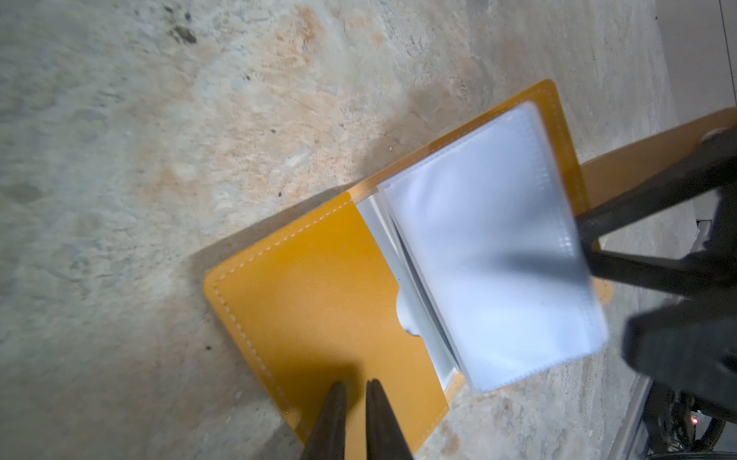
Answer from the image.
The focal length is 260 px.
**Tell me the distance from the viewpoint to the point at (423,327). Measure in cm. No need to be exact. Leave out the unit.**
11

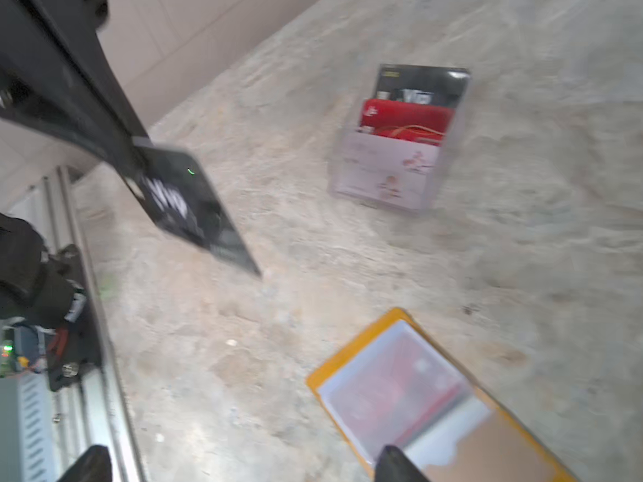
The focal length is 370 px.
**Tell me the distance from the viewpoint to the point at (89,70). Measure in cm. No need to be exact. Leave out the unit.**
11

